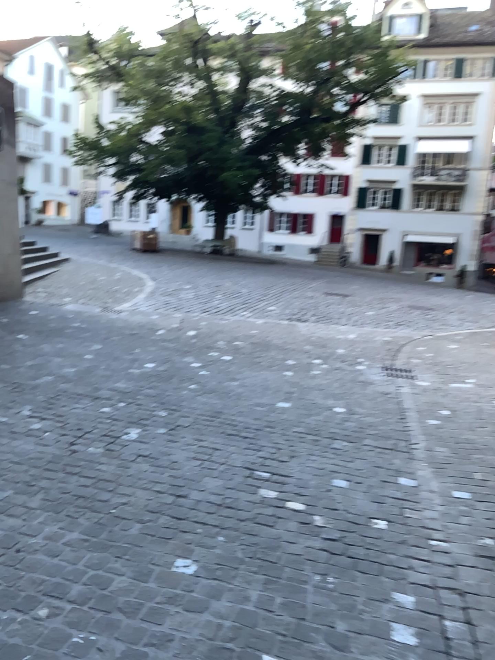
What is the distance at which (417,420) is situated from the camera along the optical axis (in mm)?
4566

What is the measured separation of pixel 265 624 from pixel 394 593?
612mm

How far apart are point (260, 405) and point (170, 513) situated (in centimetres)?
189

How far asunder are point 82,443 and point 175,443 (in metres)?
0.58

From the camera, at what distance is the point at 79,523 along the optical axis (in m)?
2.54

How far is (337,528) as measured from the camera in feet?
8.95

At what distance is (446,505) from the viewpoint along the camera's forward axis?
3096 millimetres

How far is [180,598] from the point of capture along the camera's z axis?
209 centimetres

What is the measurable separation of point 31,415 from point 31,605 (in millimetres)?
2079

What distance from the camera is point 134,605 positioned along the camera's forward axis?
2.02m

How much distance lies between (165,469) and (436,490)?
63.0 inches

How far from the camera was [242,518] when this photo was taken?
2.72 m

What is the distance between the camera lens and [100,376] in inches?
191

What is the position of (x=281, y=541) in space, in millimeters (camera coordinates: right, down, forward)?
(159, 1010, 2561)

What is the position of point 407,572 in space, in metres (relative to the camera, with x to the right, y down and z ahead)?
(0.70, 1.09, 2.42)

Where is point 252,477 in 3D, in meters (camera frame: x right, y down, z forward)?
(0.04, 0.89, 3.21)

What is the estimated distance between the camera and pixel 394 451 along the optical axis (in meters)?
3.85
